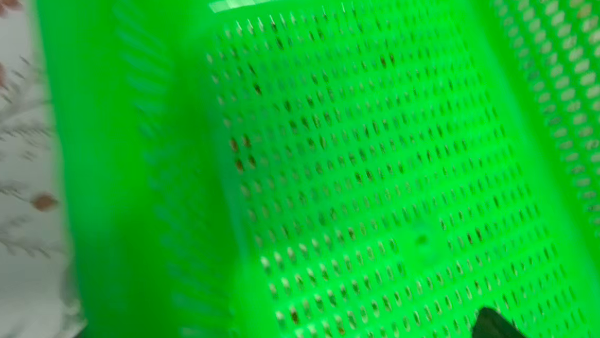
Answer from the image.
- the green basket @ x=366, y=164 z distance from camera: 19.7 cm.
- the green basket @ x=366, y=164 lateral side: Right.
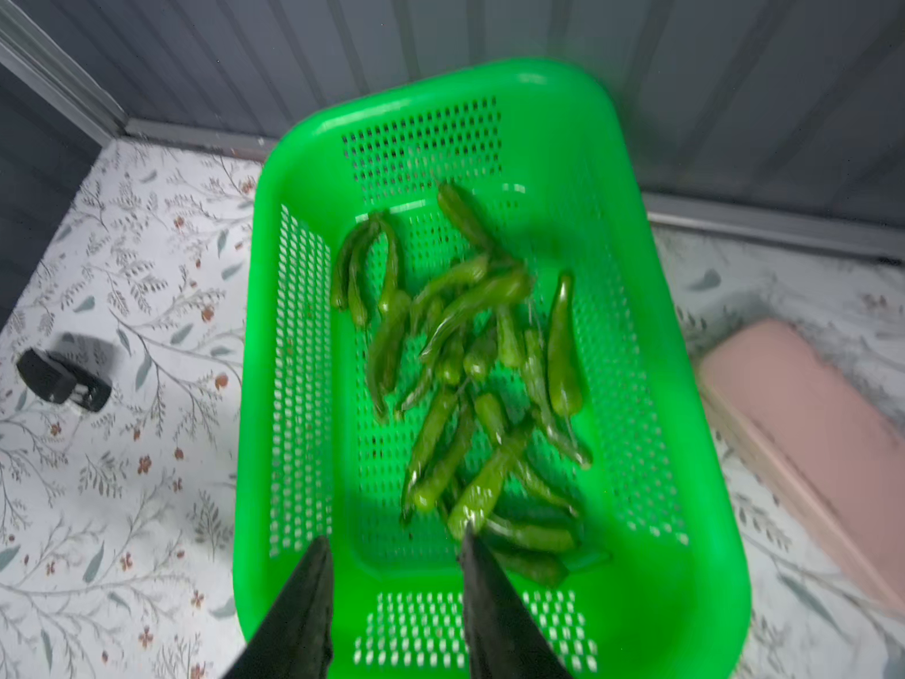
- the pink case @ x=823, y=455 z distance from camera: 23.3 cm.
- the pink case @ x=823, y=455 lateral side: Right.
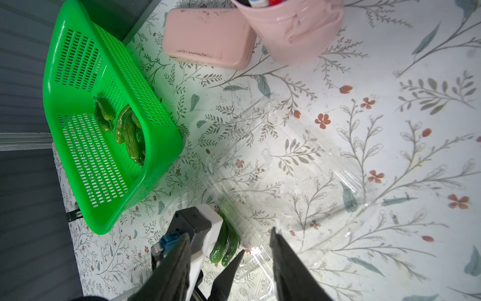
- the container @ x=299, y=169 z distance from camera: 22.6 cm.
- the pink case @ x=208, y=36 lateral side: Left.
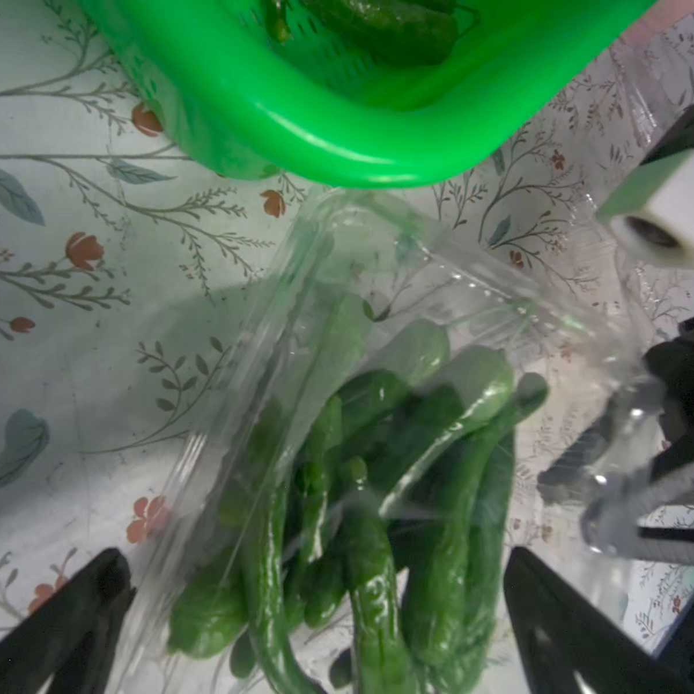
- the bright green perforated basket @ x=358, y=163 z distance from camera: 7.8 cm.
